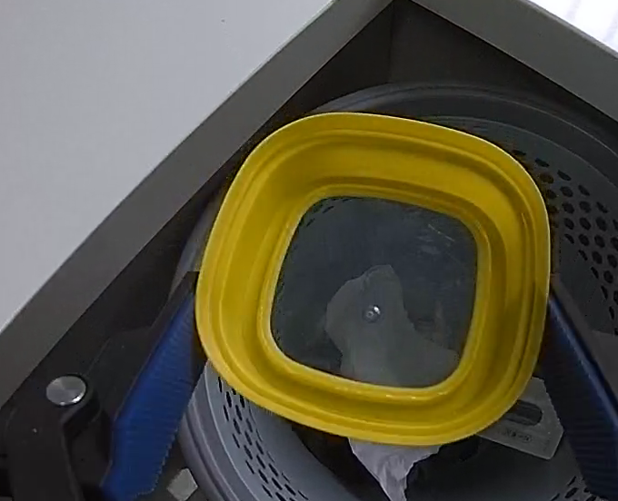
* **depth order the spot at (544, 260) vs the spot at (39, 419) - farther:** the spot at (544, 260)
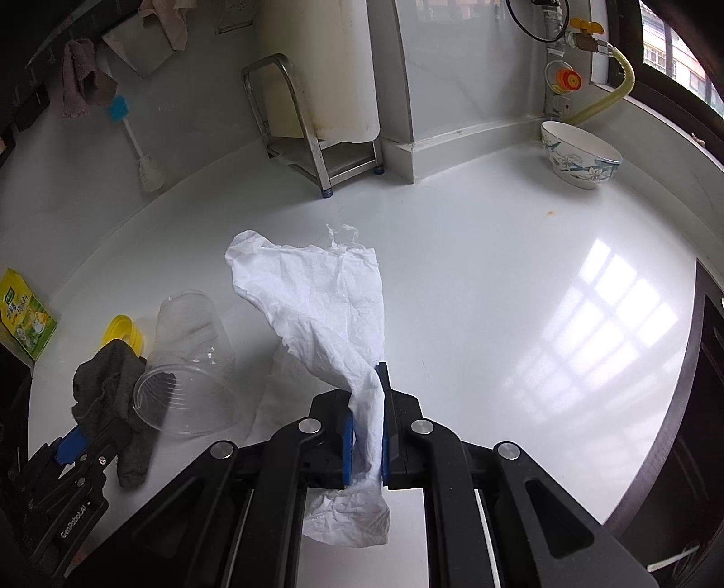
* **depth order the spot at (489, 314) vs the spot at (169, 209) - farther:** the spot at (169, 209)
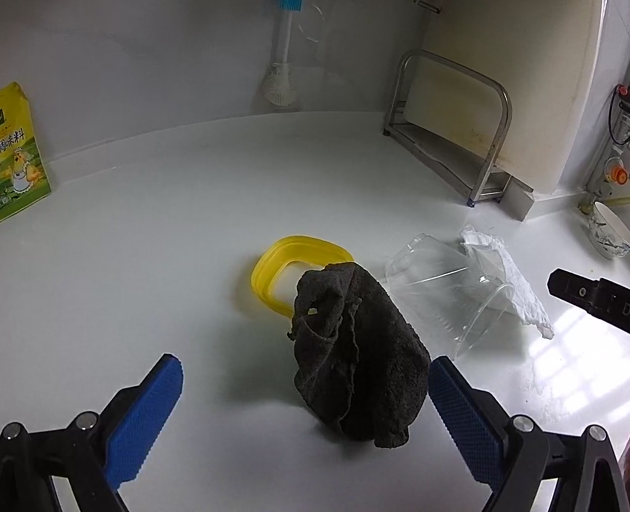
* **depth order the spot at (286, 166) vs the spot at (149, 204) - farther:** the spot at (286, 166)
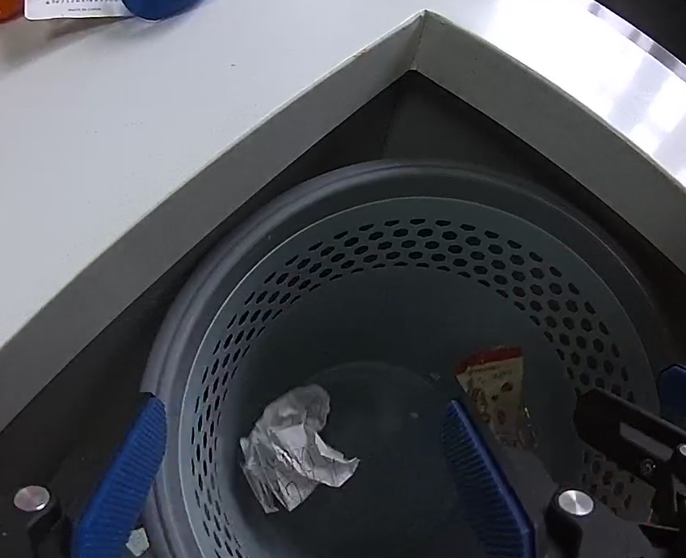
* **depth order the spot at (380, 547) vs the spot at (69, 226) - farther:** the spot at (380, 547)
